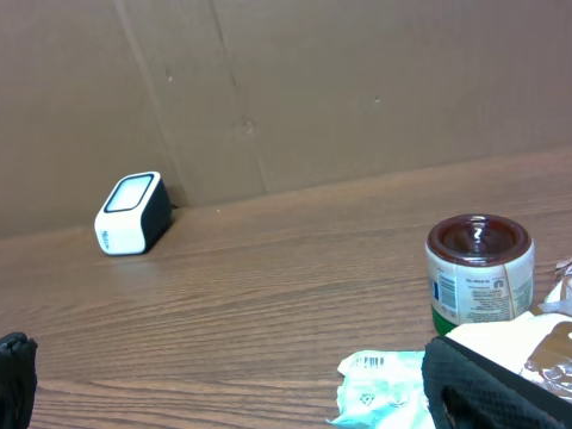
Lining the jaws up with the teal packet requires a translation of 8.9cm right and 13.3cm down.
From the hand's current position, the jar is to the right.
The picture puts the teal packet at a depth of 24.3cm.
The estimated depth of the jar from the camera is 26.6cm.
